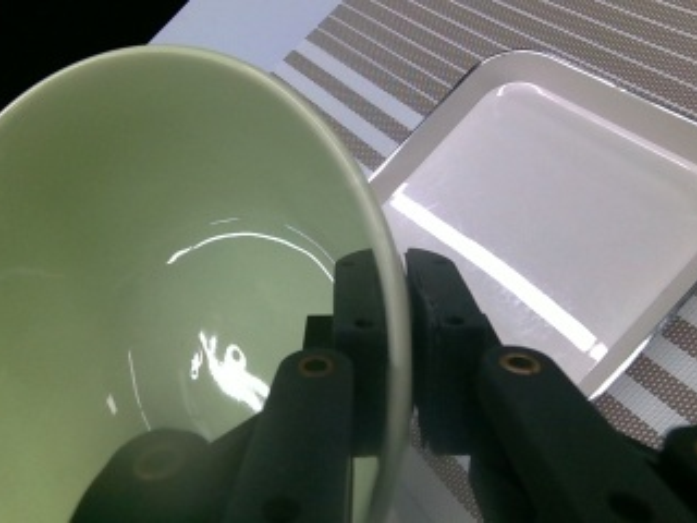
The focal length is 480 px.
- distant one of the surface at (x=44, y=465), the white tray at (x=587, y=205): The white tray at (x=587, y=205).
